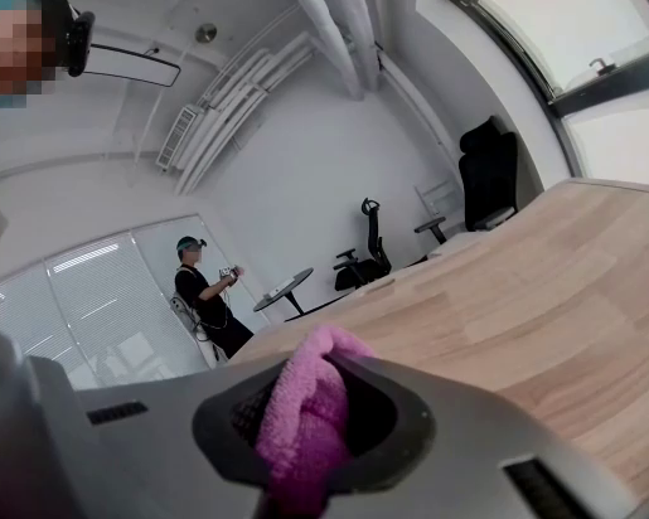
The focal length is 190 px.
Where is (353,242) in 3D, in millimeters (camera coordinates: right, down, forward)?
(338, -198, 2188)

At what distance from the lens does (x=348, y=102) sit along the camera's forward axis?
1688mm

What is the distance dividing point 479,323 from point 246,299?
284.0 cm

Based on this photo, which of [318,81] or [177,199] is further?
[177,199]

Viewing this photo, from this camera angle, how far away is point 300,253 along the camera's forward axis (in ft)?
8.068

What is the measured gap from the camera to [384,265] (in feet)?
5.888

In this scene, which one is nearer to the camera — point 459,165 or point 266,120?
point 459,165

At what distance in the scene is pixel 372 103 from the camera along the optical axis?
63.72 inches

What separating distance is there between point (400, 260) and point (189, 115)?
2.825 metres

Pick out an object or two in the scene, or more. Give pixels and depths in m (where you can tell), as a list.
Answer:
- person [208, 294]
- small round table [300, 279]: 1.780 m
- purple cloth [299, 426]

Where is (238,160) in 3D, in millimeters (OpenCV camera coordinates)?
(-1195, -1390, 2336)

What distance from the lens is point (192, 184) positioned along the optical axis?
7.548 feet

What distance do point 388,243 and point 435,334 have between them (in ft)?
6.218

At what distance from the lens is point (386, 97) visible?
61.06 inches

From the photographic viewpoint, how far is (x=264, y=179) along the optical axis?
230.3 centimetres

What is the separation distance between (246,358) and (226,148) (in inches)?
112.70

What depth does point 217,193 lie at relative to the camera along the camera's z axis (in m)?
2.617

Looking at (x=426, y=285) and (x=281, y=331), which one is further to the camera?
(x=281, y=331)
